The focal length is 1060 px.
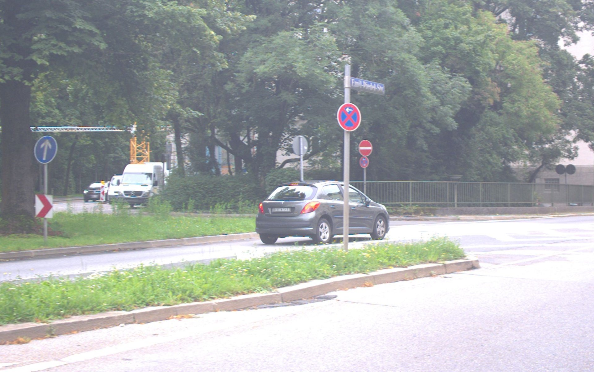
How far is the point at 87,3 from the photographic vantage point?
2421 cm

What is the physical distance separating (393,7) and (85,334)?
99.5 feet

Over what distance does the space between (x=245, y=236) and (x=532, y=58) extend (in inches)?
911

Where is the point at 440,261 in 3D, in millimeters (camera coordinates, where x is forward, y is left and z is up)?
(16328, -2232, -1211)

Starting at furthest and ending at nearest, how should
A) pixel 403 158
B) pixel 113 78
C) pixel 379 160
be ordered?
pixel 403 158
pixel 379 160
pixel 113 78

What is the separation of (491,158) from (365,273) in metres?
40.0

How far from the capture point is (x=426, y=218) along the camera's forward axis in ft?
130

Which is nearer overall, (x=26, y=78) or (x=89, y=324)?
(x=89, y=324)

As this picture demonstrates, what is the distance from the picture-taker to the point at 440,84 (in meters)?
38.5

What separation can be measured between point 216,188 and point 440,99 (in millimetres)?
10064

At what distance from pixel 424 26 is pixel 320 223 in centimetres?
2448

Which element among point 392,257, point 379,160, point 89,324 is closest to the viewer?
point 89,324

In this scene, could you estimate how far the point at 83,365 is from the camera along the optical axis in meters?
8.37

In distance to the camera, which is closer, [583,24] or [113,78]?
[113,78]

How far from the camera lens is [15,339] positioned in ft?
30.1

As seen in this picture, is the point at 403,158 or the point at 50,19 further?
the point at 403,158

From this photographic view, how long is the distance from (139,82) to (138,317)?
641 inches

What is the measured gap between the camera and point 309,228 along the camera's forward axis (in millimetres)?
23282

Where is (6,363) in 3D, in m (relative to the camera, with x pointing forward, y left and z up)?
(8.48, 2.31, -1.44)

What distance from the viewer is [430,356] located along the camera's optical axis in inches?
354

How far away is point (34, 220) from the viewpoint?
84.0ft

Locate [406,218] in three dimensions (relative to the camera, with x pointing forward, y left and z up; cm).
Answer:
(3909, -410, -131)

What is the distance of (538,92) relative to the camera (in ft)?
154
